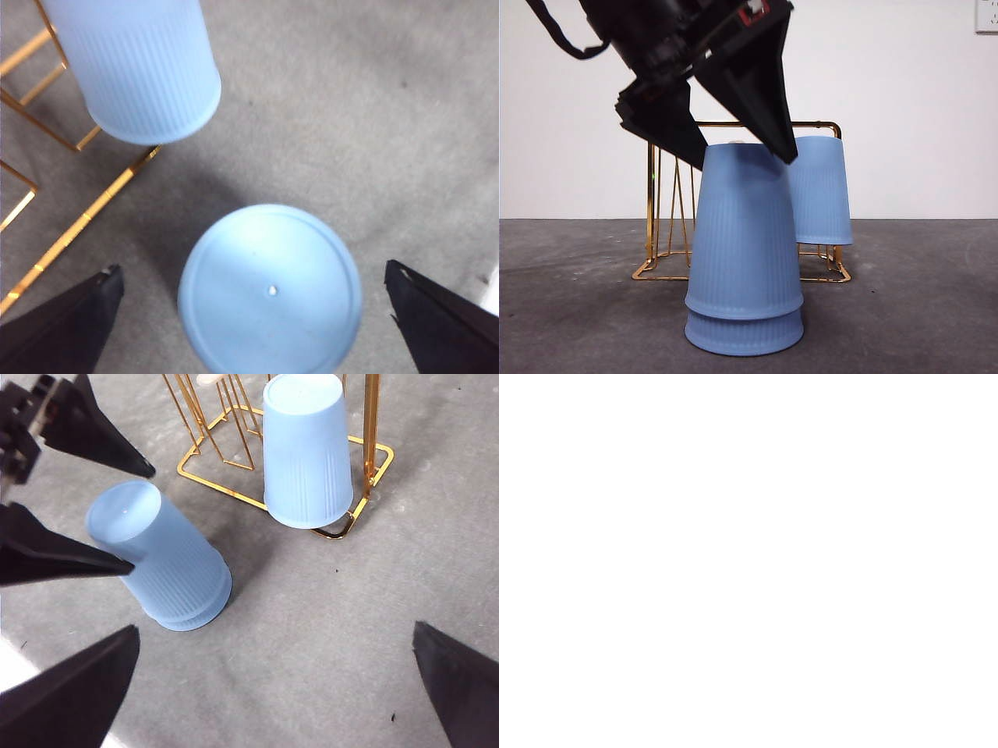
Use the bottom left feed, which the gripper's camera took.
[request] Q: in the end effector's frame, how should the end effector translate to align with the free white-tipped prong at [210, 375]?
A) 5.3 centimetres to the right, 8.8 centimetres down
B) 5.3 centimetres to the right, 8.8 centimetres up
C) 5.3 centimetres to the left, 8.8 centimetres down
D) 5.3 centimetres to the left, 8.8 centimetres up
[reply] D
[request] how far do the fingers have to go forward to get to the free white-tipped prong at [210, 375]
A) 6.7 centimetres
B) 15.1 centimetres
C) 10.0 centimetres
D) 22.7 centimetres
[reply] D
